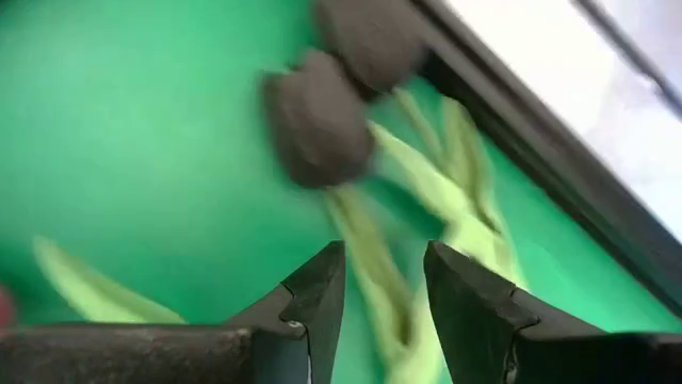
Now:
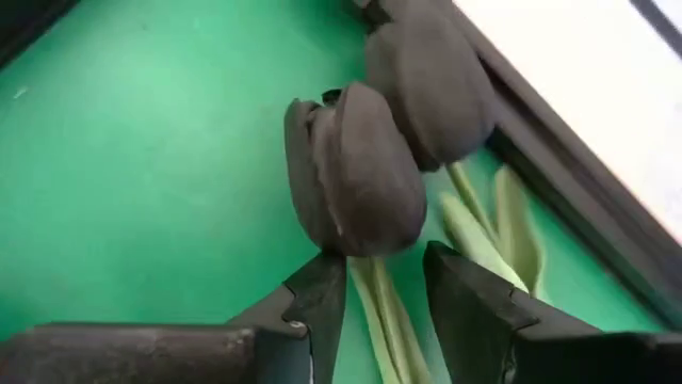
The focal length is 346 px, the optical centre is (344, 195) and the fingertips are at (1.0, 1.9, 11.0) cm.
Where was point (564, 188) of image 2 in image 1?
[502, 113]
